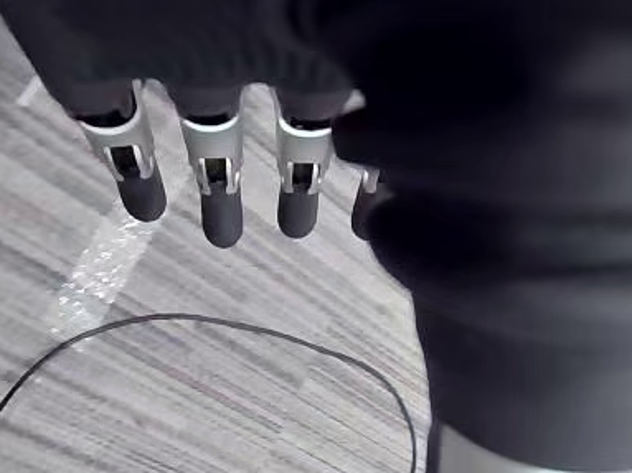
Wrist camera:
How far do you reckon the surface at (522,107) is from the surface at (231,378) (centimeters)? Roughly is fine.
approximately 62 centimeters
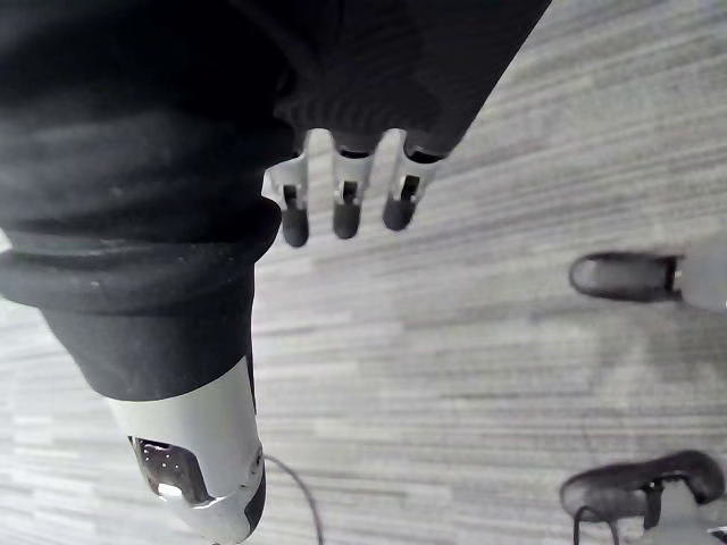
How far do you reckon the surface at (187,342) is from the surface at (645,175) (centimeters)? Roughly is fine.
approximately 65 centimeters
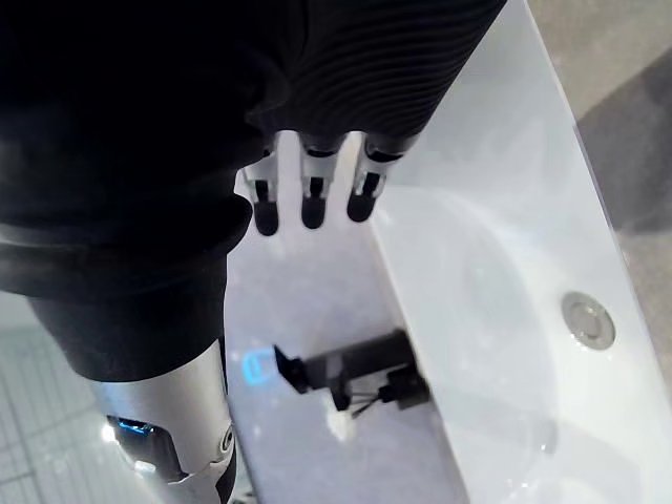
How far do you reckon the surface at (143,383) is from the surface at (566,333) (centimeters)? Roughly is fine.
approximately 36 centimeters
